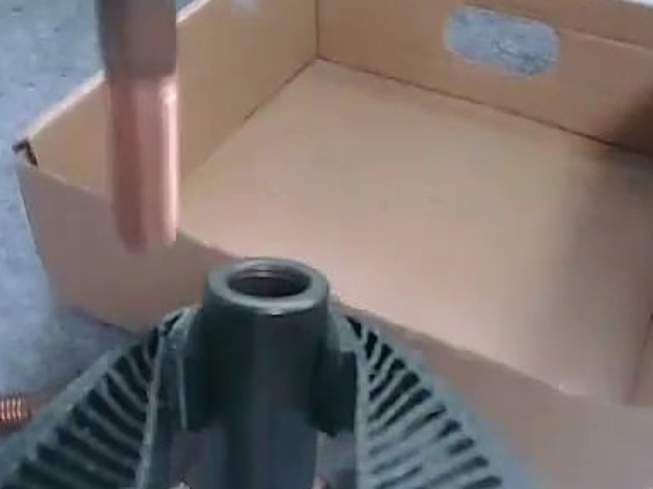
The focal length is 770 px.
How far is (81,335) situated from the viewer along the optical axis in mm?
258

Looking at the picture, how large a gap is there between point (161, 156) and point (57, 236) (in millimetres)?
142

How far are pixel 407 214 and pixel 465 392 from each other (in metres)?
0.12

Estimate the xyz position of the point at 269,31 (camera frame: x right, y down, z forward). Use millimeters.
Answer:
(-25, -92, 329)

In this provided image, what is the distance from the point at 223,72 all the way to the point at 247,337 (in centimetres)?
21.2

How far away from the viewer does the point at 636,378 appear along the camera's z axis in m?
0.25

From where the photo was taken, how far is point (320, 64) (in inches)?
14.92

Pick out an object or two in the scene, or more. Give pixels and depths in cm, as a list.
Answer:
- black sleeve (258,368): 11.4 cm

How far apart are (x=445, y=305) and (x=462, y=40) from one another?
0.615 feet

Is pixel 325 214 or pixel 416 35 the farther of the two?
pixel 416 35

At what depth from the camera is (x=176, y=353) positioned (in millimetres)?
115

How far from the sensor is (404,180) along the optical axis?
0.32m

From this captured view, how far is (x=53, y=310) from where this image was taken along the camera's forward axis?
266 millimetres

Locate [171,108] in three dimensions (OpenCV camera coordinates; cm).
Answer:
(-2.1, -1.9, 10.6)

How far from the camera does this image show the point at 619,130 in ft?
1.09

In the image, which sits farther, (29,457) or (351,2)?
(351,2)

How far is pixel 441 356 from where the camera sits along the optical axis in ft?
0.61

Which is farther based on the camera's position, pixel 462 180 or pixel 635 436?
pixel 462 180
